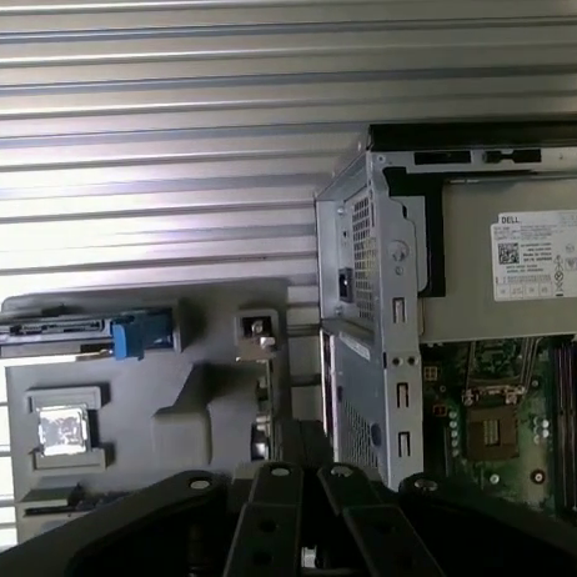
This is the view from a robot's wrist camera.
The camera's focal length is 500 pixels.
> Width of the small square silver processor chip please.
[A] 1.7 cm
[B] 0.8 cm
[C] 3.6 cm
[C] 3.6 cm
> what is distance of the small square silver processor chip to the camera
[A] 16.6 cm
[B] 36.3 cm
[B] 36.3 cm
